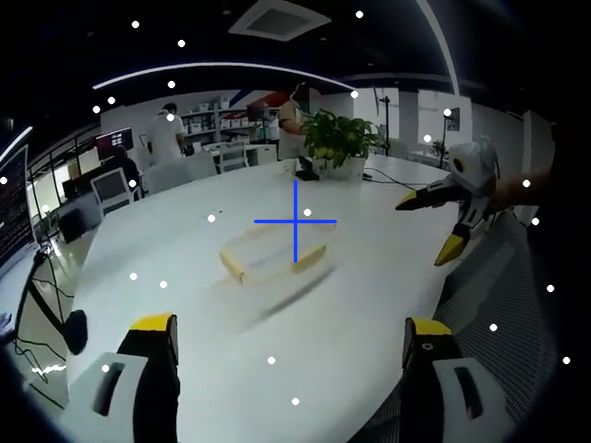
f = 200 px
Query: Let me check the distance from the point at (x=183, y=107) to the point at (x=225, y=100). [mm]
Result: 1351
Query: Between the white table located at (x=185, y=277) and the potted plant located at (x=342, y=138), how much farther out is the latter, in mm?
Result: 437
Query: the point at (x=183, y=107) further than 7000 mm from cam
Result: no
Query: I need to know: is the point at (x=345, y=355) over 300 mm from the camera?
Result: no
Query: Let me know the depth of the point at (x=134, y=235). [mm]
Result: 462
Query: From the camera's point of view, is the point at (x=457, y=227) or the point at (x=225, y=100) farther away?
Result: point at (x=225, y=100)
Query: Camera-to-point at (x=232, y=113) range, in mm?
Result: 5136
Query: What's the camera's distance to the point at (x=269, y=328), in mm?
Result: 227
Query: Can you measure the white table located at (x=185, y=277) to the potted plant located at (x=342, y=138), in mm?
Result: 758
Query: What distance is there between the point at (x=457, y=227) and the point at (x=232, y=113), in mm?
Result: 6443
